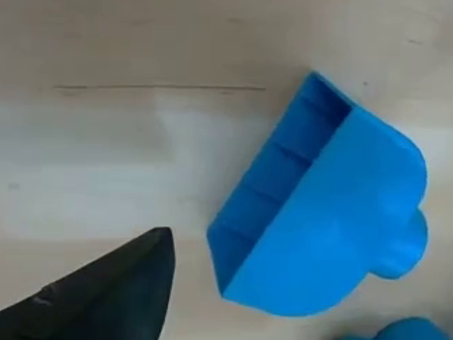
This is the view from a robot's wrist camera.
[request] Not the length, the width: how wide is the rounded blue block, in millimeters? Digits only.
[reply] 60
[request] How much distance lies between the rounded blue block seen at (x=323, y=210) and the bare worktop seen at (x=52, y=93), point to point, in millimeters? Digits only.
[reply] 78
